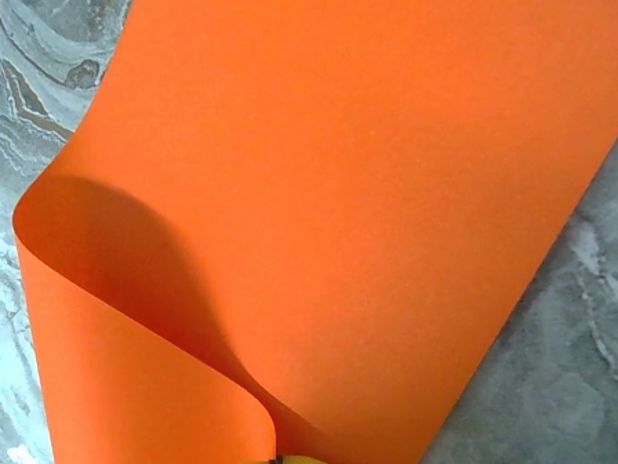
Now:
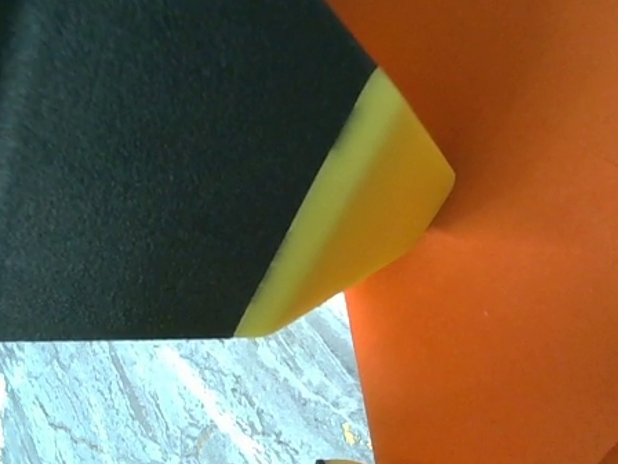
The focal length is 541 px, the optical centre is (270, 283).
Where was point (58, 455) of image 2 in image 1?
out of view
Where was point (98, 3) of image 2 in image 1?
out of view
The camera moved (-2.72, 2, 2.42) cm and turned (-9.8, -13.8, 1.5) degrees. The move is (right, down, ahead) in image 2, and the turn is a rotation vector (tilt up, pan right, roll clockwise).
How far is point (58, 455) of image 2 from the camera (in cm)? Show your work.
In image 1: out of view, so can't triangulate
Estimated depth: about 20.3 cm
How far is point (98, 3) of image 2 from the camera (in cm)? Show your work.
In image 1: out of view, so can't triangulate
Estimated depth: about 4.5 cm
